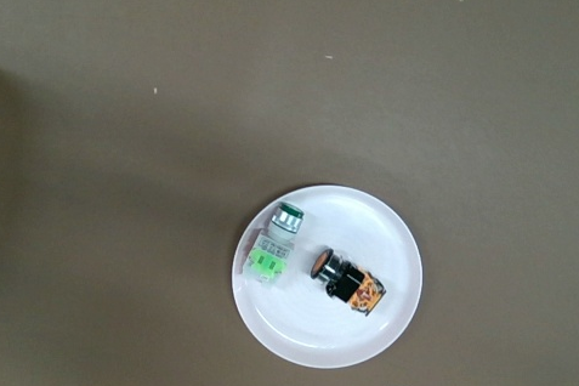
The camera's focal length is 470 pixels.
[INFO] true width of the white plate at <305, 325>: 0.187 meters
